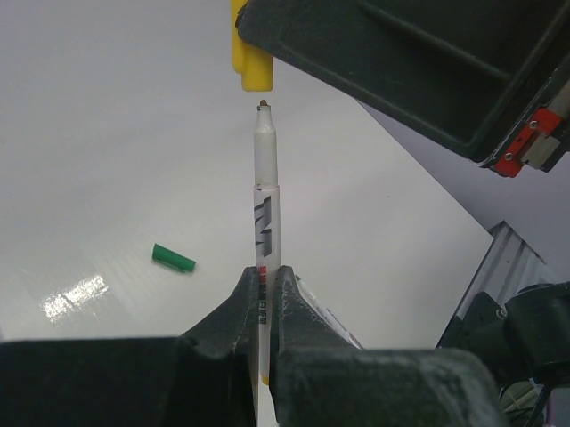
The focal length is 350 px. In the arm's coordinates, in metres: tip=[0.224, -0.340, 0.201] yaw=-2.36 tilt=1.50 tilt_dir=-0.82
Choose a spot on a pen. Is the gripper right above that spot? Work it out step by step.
Pen: at (265, 189)
Where the gripper would land: (270, 274)
Error right in the picture ~ -0.016 m
Error up in the picture ~ 0.015 m
Picture right, in the arm's axes = (cos(yaw), sin(yaw)) = (cos(-2.36), sin(-2.36)) = (-0.710, -0.704)
Picture up, in the arm's axes = (-sin(yaw), cos(yaw)) = (0.704, -0.710)
Move = error right * picture right + error up * picture up = -0.016 * (-0.710, -0.704) + 0.015 * (0.704, -0.710) = (0.022, 0.001) m
New position = tip + move = (0.224, -0.340) + (0.022, 0.001) = (0.246, -0.339) m
Distance to move = sqrt(0.022**2 + 0.001**2) = 0.022 m
Lined up (within 0.02 m)? 0.022 >= 0.02, so no
